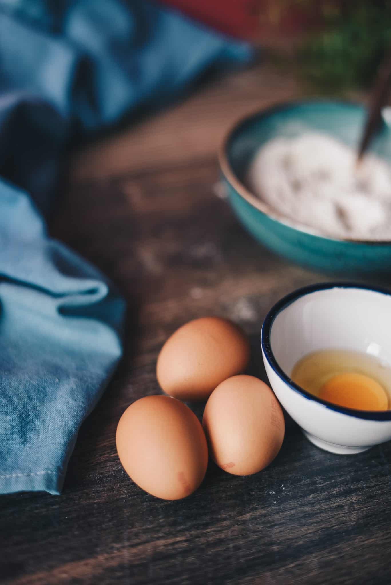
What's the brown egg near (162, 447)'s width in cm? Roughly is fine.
4 cm.
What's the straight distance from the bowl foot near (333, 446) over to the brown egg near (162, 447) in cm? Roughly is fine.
9 cm.
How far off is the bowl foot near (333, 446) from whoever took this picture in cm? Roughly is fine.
36 cm.
